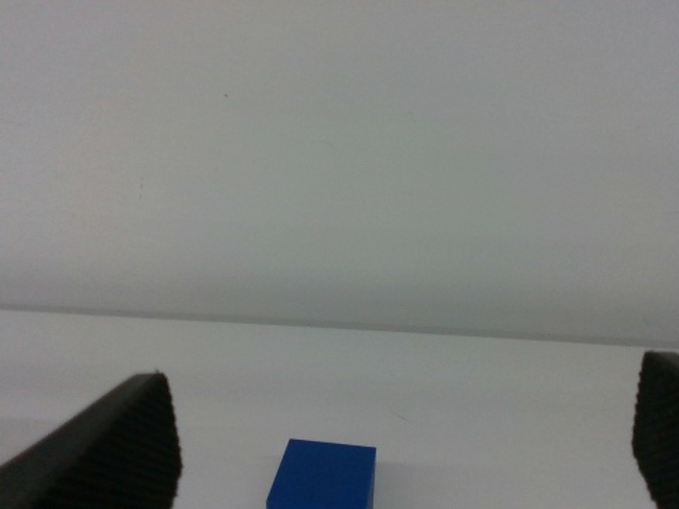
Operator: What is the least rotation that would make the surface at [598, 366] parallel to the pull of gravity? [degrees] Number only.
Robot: 90
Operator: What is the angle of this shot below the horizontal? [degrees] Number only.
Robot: 21
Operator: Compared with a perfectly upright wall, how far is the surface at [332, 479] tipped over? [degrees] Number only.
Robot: 82
